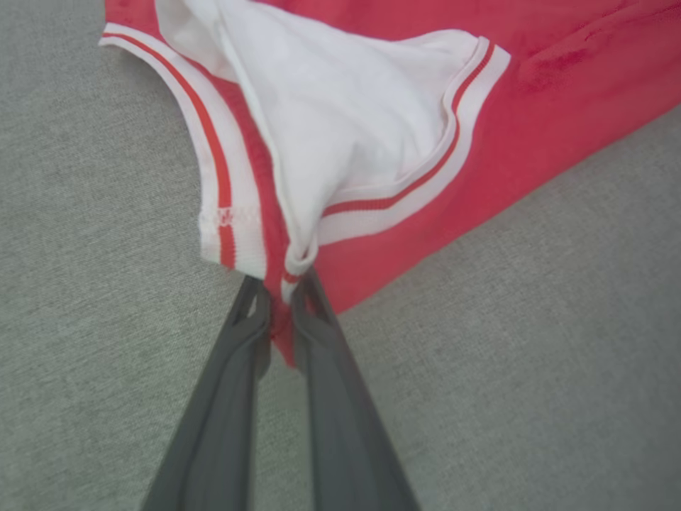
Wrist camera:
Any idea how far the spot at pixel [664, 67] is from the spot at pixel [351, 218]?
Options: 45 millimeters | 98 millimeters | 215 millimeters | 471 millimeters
215 millimeters
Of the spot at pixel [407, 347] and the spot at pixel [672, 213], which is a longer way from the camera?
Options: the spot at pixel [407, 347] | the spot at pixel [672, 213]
the spot at pixel [672, 213]
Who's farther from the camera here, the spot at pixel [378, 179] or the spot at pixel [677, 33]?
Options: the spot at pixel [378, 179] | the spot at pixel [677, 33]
the spot at pixel [677, 33]
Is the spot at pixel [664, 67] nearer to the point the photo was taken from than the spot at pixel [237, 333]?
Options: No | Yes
No
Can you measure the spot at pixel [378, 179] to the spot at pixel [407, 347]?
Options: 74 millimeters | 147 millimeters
74 millimeters
